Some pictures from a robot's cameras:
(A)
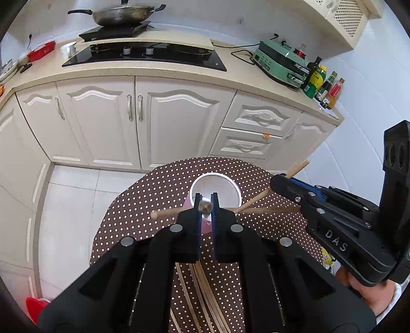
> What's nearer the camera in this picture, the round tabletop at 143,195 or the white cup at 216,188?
The white cup
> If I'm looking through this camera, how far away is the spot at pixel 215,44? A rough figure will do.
83 cm
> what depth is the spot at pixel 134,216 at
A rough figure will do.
27 cm
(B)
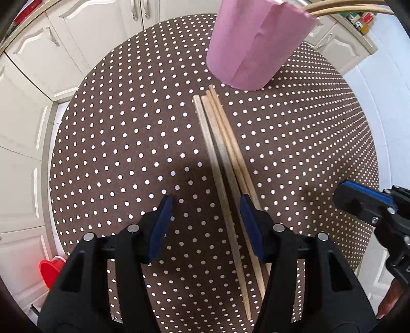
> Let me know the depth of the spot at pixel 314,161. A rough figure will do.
15 cm
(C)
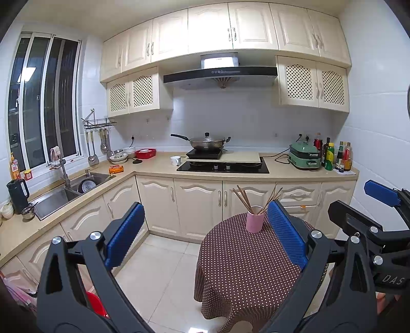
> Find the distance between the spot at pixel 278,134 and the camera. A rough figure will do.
150 cm
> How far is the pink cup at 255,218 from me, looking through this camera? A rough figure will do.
63 cm
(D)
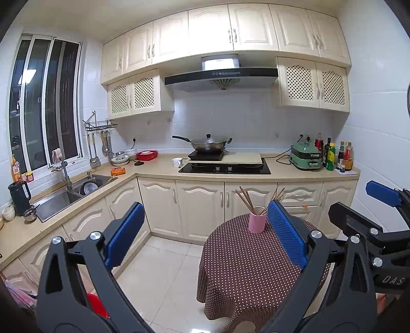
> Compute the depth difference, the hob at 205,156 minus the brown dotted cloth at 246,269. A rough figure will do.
86 cm
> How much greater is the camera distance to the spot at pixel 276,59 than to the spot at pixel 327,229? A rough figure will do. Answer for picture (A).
56 cm
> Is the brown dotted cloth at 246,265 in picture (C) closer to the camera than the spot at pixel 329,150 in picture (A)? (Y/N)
Y
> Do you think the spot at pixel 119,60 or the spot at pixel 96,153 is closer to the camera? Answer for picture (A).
The spot at pixel 119,60
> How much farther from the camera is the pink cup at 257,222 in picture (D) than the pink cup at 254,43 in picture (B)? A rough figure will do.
54 cm
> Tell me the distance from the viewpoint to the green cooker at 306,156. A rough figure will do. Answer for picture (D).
109 cm
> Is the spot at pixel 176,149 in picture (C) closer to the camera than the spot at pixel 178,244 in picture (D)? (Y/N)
N
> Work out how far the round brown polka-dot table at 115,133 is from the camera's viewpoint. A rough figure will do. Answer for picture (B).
13 cm
